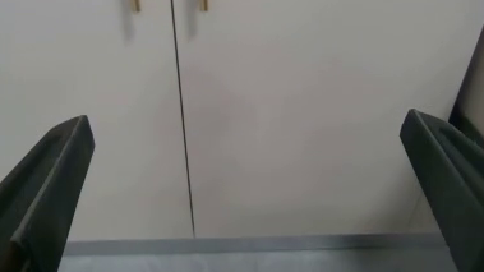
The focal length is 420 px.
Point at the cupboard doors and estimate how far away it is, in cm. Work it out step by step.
Location: (323, 51)
Endpoints: (180, 74), (462, 74)
Size in pixels = 462 - 180 = 282 px
Actual size ~ 40.1 cm
Depth = focal length * actual size / size in pixels = 420 * 40.1 / 282 = 59.7 cm
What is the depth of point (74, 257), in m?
0.887
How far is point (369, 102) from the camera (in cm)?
62.3
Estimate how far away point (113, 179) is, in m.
0.705
